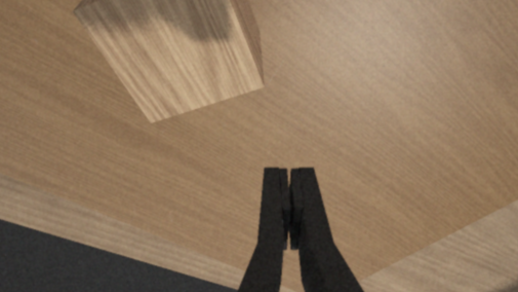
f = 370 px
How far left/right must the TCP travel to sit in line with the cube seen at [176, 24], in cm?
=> The side offset from the fingertips to the cube seen at [176, 24] works out to 4 centimetres left.
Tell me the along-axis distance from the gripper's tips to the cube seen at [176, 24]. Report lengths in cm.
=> In the gripper's forward direction, the gap from the tips to the cube seen at [176, 24] measures 6 centimetres.
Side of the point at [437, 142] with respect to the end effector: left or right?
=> Compared with the jaws, the point at [437, 142] is off to the right.
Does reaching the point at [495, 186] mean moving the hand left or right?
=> Compared with the jaws, the point at [495, 186] is off to the right.
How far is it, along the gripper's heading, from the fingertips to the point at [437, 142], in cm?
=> In the gripper's forward direction, the gap from the tips to the point at [437, 142] measures 12 centimetres.
